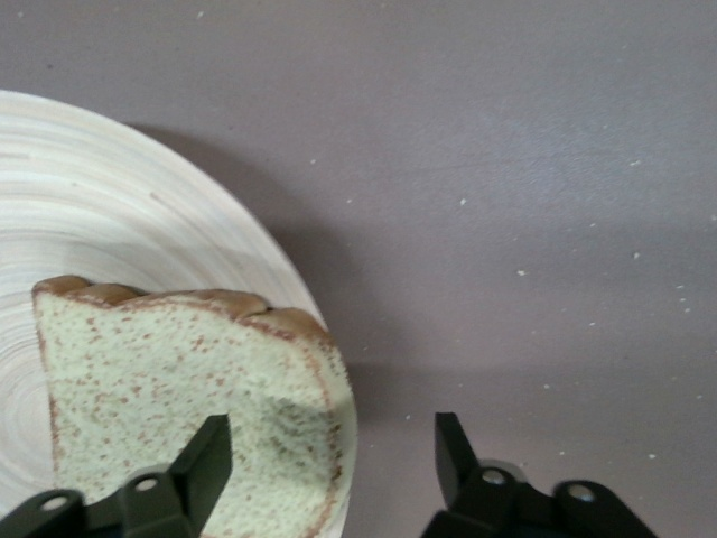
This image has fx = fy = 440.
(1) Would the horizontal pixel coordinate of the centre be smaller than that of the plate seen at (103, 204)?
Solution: no
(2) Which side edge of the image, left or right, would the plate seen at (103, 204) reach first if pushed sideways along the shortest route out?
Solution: left
